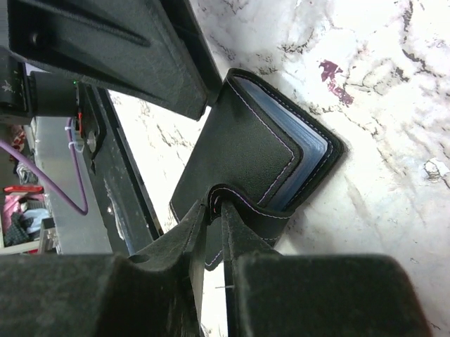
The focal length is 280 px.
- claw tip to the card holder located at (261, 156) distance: 3.9cm
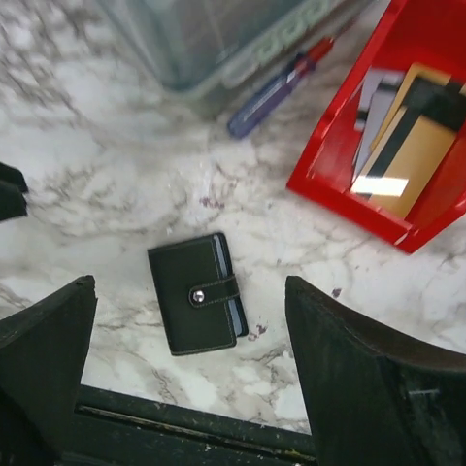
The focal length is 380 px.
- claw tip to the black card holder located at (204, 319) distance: 21.1cm
